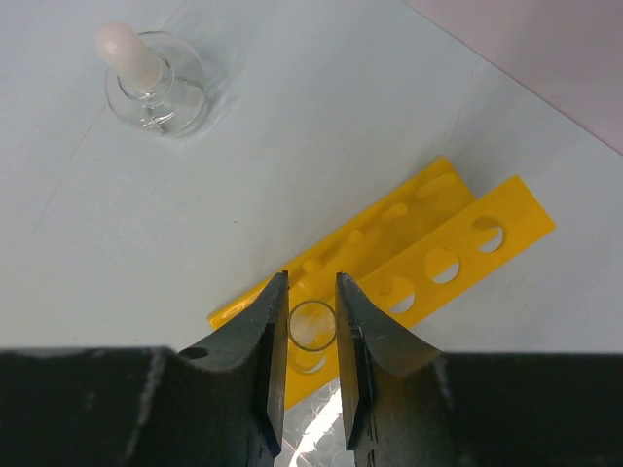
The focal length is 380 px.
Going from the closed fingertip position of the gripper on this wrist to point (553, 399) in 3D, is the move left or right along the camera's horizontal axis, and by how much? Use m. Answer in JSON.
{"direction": "right", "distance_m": 0.021}

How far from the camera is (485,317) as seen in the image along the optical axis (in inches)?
12.06

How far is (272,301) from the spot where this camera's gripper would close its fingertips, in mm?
41

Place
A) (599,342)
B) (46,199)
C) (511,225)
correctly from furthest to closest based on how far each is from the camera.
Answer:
(46,199) > (599,342) > (511,225)

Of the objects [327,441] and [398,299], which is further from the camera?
[327,441]

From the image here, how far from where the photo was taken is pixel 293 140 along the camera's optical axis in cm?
32.2

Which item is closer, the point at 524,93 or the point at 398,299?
the point at 398,299

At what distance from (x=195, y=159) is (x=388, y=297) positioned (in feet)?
0.669

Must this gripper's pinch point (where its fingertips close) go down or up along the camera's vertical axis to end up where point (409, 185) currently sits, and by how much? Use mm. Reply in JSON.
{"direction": "up", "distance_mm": 58}

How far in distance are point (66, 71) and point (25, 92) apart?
4.2 cm

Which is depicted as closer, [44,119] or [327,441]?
[327,441]

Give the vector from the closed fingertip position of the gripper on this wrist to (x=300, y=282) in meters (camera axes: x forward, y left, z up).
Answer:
(0.146, 0.011, -0.019)

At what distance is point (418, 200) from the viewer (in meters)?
0.298

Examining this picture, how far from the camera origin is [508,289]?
0.307 m

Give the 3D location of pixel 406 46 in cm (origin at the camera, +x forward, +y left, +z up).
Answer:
(32.1, -7.7, 16.1)

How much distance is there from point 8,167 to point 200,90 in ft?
0.636

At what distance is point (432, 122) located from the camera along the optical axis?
316 millimetres

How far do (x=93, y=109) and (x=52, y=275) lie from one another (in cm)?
15.0

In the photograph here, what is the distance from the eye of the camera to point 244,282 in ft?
1.046

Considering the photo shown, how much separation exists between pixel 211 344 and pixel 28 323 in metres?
0.342

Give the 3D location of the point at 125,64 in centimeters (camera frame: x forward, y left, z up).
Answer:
(23.6, 12.0, 10.7)

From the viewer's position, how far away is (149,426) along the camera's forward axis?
31 mm

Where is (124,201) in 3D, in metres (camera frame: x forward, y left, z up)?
(0.328, 0.166, 0.030)

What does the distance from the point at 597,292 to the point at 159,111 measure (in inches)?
14.63

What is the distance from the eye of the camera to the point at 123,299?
32.4 cm

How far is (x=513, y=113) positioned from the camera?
1.027 ft

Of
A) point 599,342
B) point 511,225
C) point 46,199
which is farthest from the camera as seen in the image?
point 46,199
